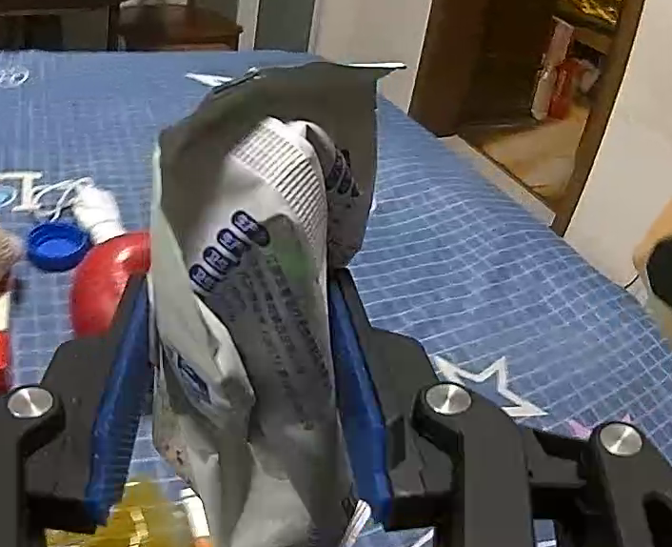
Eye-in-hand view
**What's the depth to the crumpled silver wrapper near x=269, y=313? A rough figure will do.**
10 cm

**Which is closer to the camera if you compare the blue cap near x=55, y=245 and the surface at x=123, y=64?**
the blue cap near x=55, y=245

**From where the camera sits, does the surface at x=401, y=375 lie nearer than the surface at x=472, y=151?**
yes

**From this vantage point, how far off is the surface at x=428, y=277? A rough figure will do.**
40 cm

